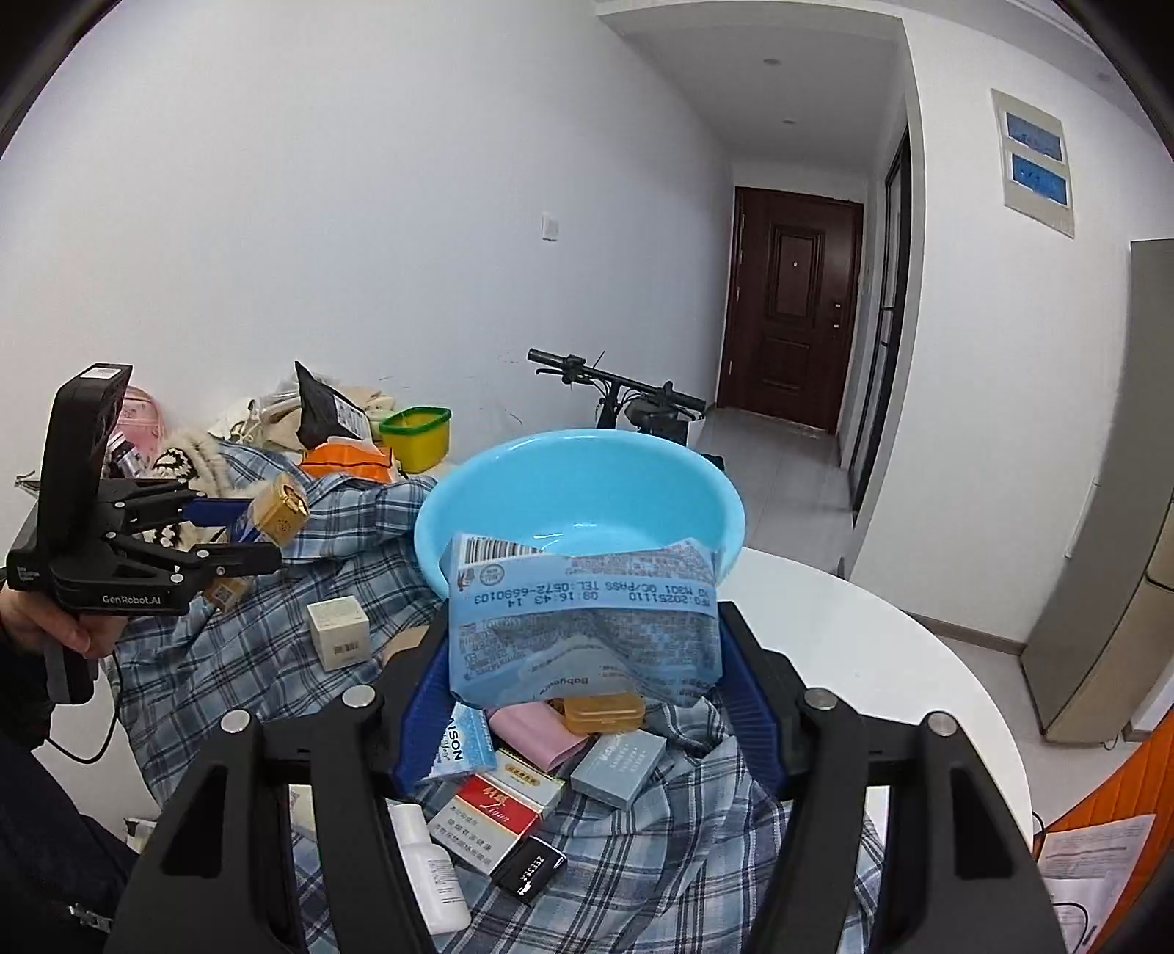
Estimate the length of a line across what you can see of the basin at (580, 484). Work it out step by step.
Actual size: about 30.6 cm
Opposite edges: (416, 519), (739, 499)
Apparent size = sqrt((739 - 416)^2 + (519 - 499)^2) = 324 px
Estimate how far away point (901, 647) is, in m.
0.41
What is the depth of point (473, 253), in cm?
112.5
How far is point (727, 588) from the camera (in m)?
0.53
